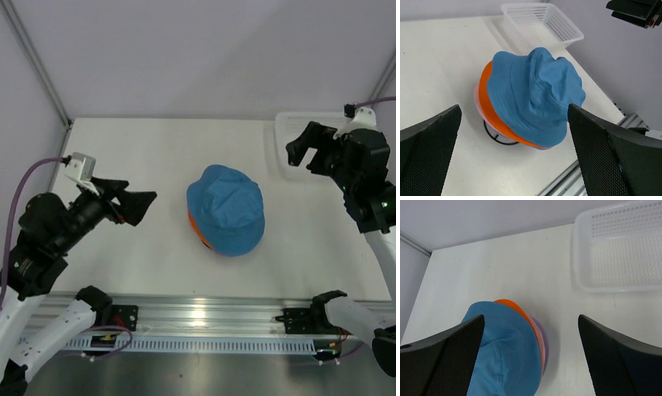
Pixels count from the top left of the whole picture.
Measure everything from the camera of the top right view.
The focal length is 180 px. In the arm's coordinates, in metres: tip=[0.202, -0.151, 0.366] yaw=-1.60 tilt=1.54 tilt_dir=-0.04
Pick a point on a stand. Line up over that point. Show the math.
Stand: pixel (492, 137)
Going straight down, the gripper lands at: (462, 180)
Offset right in the picture ≈ 0.066 m
Offset up in the picture ≈ 0.114 m
Picture right, in the arm's axes = (cos(yaw), sin(yaw)) = (cos(-1.60), sin(-1.60)) = (-0.029, -1.000)
Picture up, in the arm's axes = (-sin(yaw), cos(yaw)) = (1.000, -0.029)
Move = offset right × picture right + offset up × picture up = 0.066 × (-0.029, -1.000) + 0.114 × (1.000, -0.029) = (0.112, -0.069) m
New position = tip + move = (0.202, -0.151) + (0.112, -0.069) = (0.314, -0.220) m
Length of the move = √(0.112² + (-0.069)²) = 0.132 m
Lined up before the move (within 0.02 m)? 0.132 ≥ 0.02, so no
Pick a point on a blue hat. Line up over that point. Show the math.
Blue hat: pixel (535, 92)
Going straight down, the gripper lands at: (462, 180)
Offset right in the picture ≈ 0.083 m
Offset up in the picture ≈ 0.109 m
Picture right, in the arm's axes = (cos(yaw), sin(yaw)) = (cos(-1.60), sin(-1.60)) = (-0.029, -1.000)
Picture up, in the arm's axes = (-sin(yaw), cos(yaw)) = (1.000, -0.029)
Move = offset right × picture right + offset up × picture up = 0.083 × (-0.029, -1.000) + 0.109 × (1.000, -0.029) = (0.107, -0.086) m
New position = tip + move = (0.202, -0.151) + (0.107, -0.086) = (0.309, -0.237) m
Length of the move = √(0.107² + (-0.086)²) = 0.137 m
Lined up before the move (within 0.02 m)? 0.137 ≥ 0.02, so no
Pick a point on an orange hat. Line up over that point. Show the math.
Orange hat: pixel (485, 90)
Going straight down, the gripper lands at: (462, 180)
Offset right in the picture ≈ 0.005 m
Offset up in the picture ≈ 0.144 m
Picture right, in the arm's axes = (cos(yaw), sin(yaw)) = (cos(-1.60), sin(-1.60)) = (-0.029, -1.000)
Picture up, in the arm's axes = (-sin(yaw), cos(yaw)) = (1.000, -0.029)
Move = offset right × picture right + offset up × picture up = 0.005 × (-0.029, -1.000) + 0.144 × (1.000, -0.029) = (0.144, -0.009) m
New position = tip + move = (0.202, -0.151) + (0.144, -0.009) = (0.346, -0.160) m
Length of the move = √(0.144² + (-0.009)²) = 0.144 m
Lined up before the move (within 0.02 m)? 0.144 ≥ 0.02, so no
